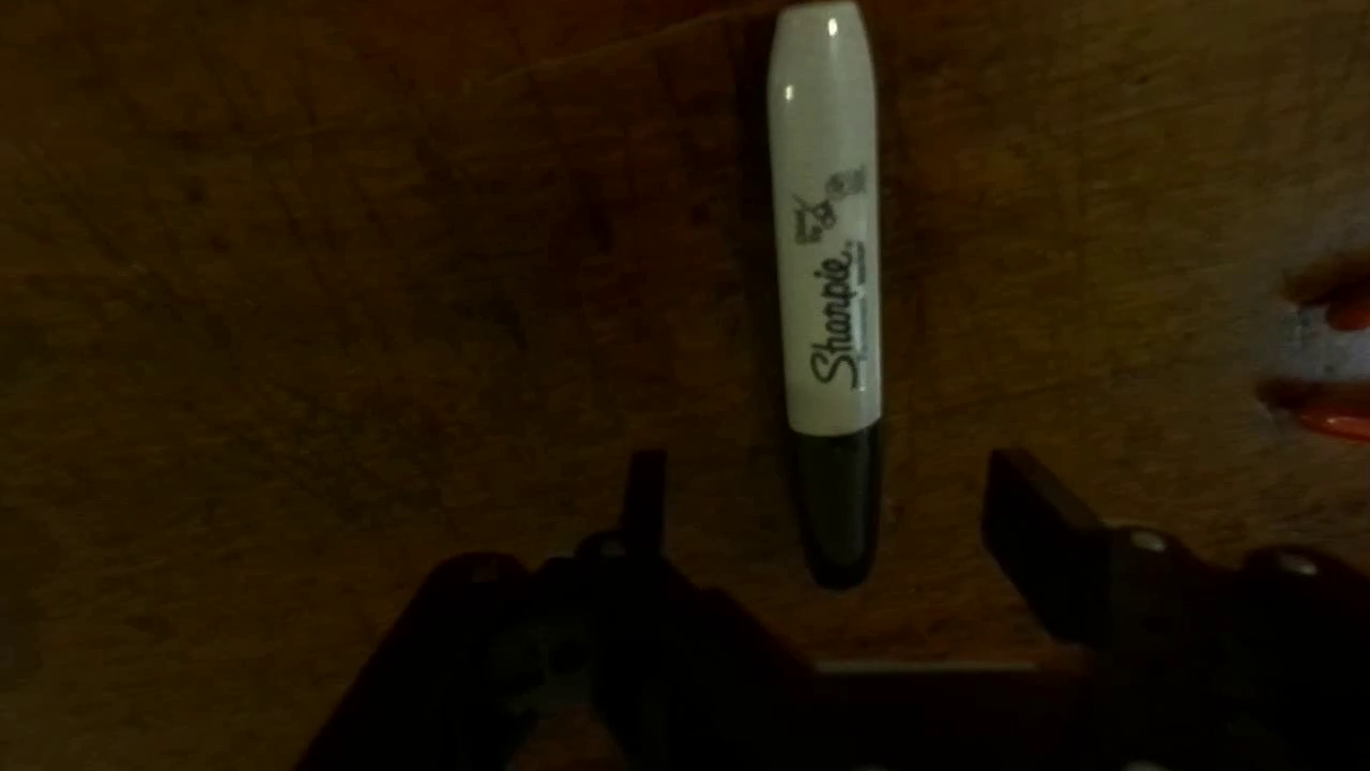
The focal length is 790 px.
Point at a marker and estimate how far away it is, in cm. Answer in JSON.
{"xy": [820, 92], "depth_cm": 14.1}
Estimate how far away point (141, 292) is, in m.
0.169
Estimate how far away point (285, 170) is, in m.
0.157
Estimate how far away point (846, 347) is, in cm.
16.2
